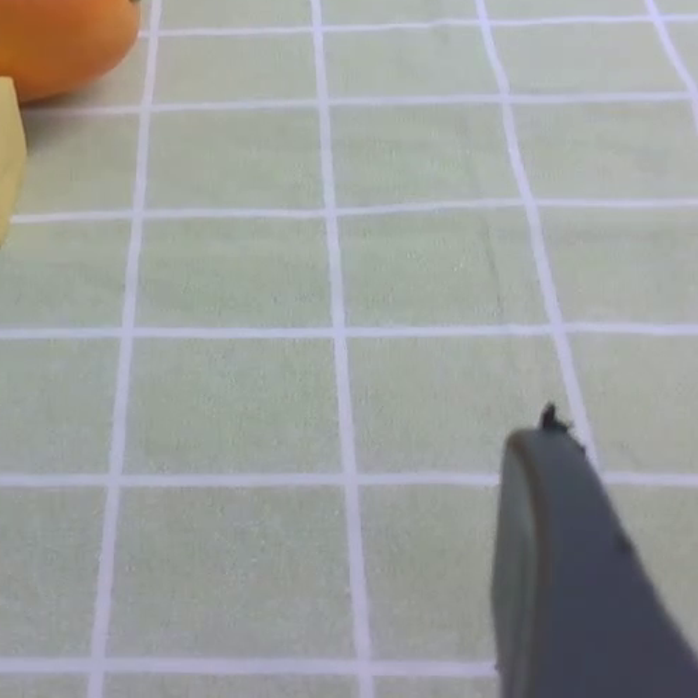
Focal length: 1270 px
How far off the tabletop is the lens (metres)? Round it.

Approx. 0.22 meters.

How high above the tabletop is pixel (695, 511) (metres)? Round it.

Approx. 0.00 meters.

